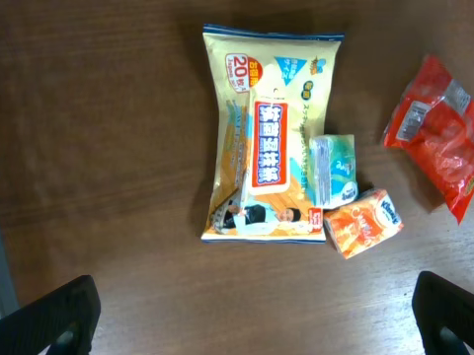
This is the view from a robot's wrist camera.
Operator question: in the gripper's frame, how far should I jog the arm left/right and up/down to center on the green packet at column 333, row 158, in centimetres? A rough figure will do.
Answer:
In the gripper frame, pointing the fingers straight at the green packet at column 333, row 158 calls for a shift of 7 centimetres to the right and 5 centimetres down.
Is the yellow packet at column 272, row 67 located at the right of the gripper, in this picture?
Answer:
Yes
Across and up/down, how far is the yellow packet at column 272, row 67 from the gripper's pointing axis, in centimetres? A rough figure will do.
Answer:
It's 1 centimetre to the right and 3 centimetres up.
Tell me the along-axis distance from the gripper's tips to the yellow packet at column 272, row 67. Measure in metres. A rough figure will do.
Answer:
0.24 metres in the pointing direction.
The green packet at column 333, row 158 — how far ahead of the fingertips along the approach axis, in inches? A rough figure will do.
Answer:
Something like 9 inches.
